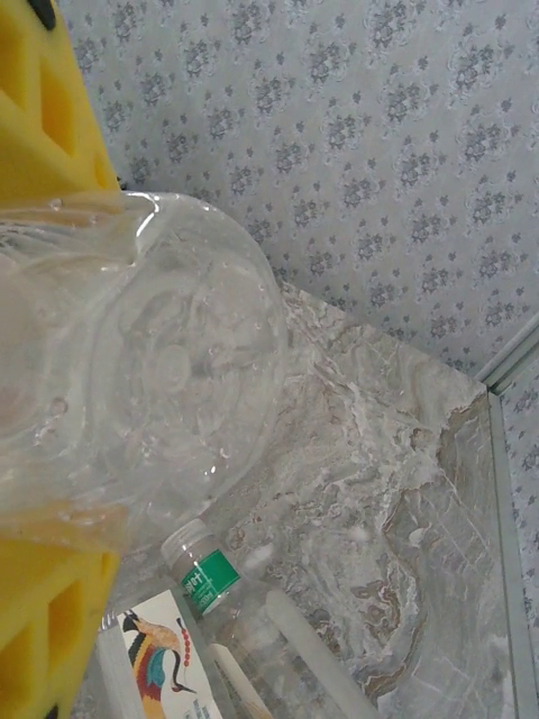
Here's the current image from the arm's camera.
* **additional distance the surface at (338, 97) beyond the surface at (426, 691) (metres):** 0.233
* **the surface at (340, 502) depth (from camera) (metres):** 0.457
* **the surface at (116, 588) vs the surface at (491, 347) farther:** surface at (491, 347)
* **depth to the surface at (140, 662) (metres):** 0.255
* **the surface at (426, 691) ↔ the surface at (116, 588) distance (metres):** 0.267
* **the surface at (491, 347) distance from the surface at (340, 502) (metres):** 0.439
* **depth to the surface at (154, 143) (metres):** 0.710
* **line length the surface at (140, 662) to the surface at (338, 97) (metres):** 0.654
